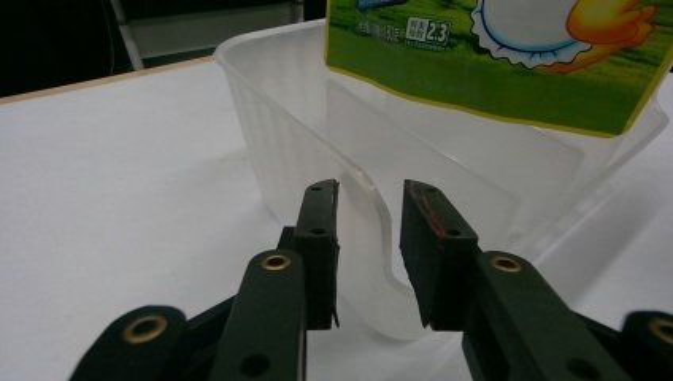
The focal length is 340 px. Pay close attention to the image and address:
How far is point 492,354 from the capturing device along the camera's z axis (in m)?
0.062

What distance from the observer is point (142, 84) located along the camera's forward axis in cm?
32.6

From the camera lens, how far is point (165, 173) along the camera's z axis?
230mm

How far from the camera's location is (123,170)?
0.755 ft

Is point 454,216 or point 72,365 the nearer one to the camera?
point 454,216

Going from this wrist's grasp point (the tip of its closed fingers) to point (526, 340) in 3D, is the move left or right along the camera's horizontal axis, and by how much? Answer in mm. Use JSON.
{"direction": "right", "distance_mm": 17}

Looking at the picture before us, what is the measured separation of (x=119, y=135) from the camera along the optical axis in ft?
0.854

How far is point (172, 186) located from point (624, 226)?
28.5 cm

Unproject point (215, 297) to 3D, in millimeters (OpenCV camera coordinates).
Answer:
(-57, 52, 164)

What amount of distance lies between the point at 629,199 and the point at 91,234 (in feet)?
1.106

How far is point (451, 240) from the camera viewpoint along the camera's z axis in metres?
0.072

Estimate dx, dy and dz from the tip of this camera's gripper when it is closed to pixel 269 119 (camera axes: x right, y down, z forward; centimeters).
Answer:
(-3.8, -3.6, 3.1)

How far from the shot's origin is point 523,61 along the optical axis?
14.0cm

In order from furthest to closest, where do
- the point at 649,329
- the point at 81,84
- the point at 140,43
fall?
the point at 140,43
the point at 81,84
the point at 649,329

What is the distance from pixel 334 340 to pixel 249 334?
0.111 metres

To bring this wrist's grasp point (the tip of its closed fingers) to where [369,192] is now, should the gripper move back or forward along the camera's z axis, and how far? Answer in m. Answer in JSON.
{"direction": "back", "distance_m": 0.020}

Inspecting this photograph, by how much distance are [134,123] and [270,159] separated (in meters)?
0.173

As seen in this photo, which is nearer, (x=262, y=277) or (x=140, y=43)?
(x=262, y=277)

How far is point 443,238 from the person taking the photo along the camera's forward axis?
2.86 inches

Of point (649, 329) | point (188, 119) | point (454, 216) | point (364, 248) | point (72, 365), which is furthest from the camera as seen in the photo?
point (188, 119)

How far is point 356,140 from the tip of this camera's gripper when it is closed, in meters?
0.092

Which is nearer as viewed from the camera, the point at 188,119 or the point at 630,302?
the point at 630,302

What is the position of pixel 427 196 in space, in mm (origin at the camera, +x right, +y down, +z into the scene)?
(25, 2, 92)

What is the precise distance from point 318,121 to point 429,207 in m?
0.140

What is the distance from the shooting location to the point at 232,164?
24.1 centimetres

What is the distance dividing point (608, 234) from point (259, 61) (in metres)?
0.226

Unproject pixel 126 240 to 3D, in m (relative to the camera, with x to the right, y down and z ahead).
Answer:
(-0.114, 0.028, 0.187)
